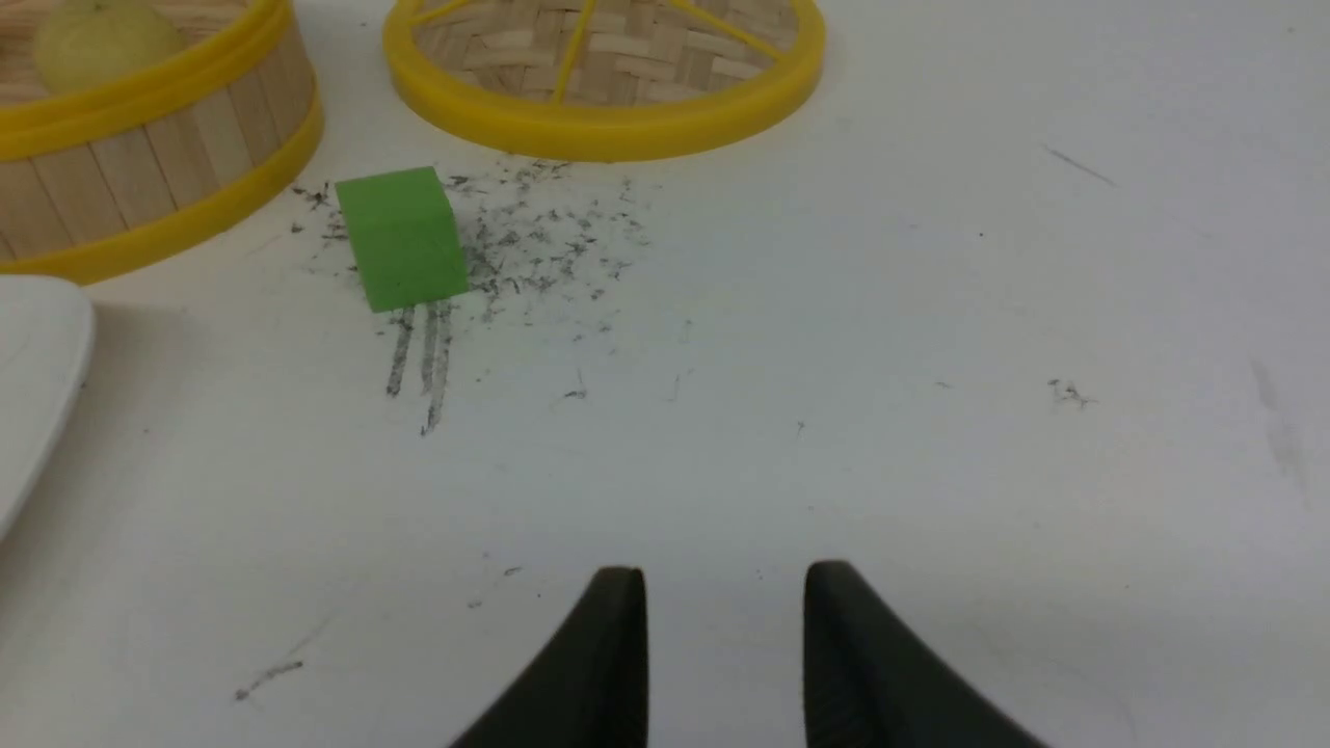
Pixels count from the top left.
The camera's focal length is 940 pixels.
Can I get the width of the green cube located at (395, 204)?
About 1.3 in, judging by the image.
